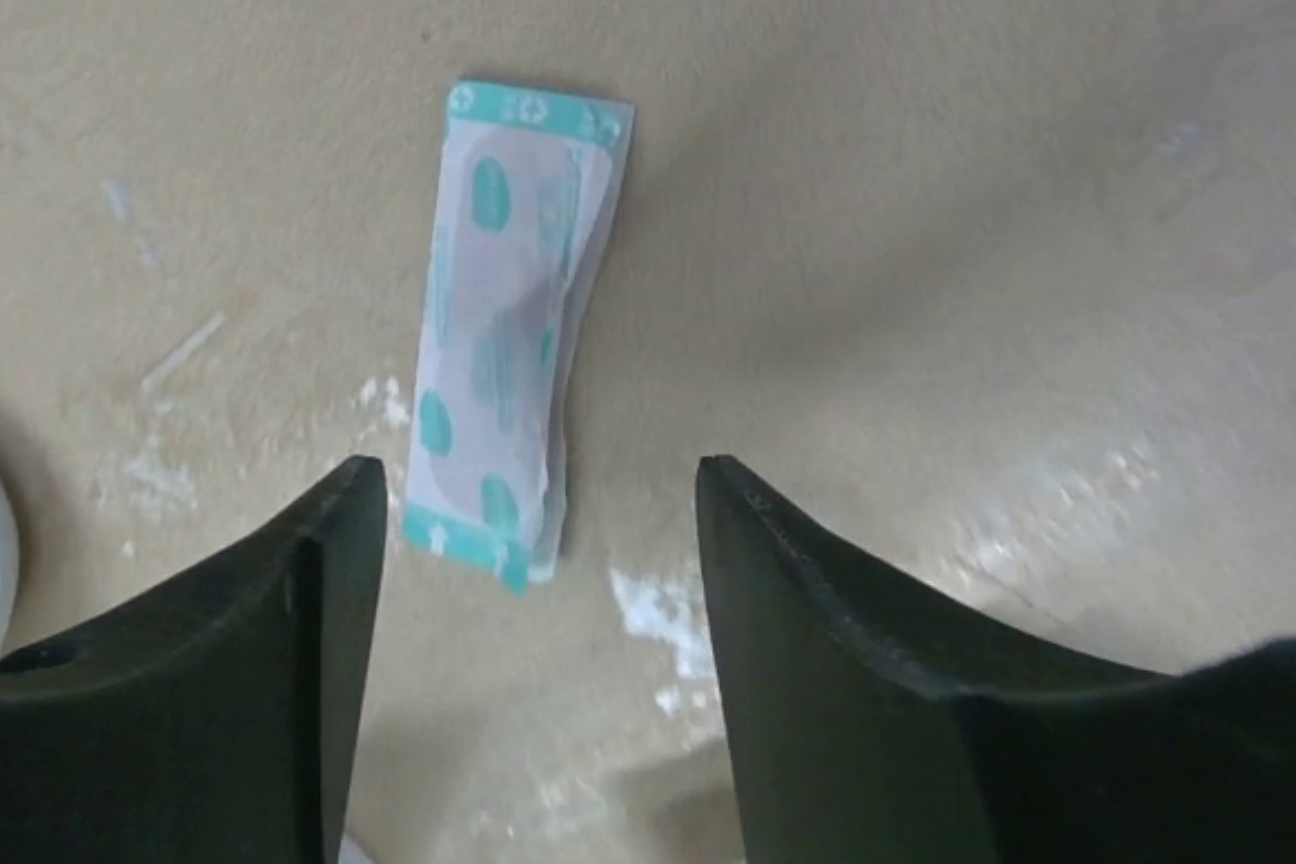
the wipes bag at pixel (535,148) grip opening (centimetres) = 2.9
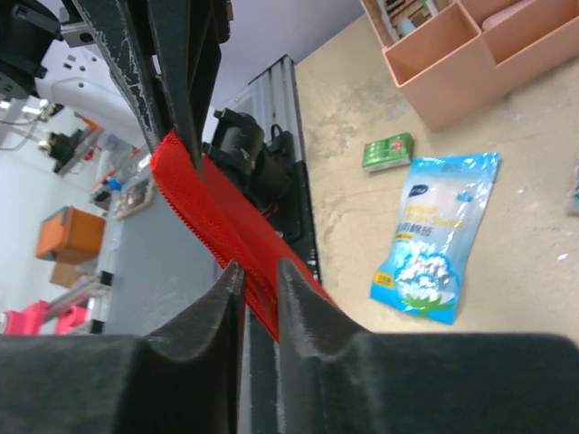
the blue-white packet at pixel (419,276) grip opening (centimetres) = 7.3
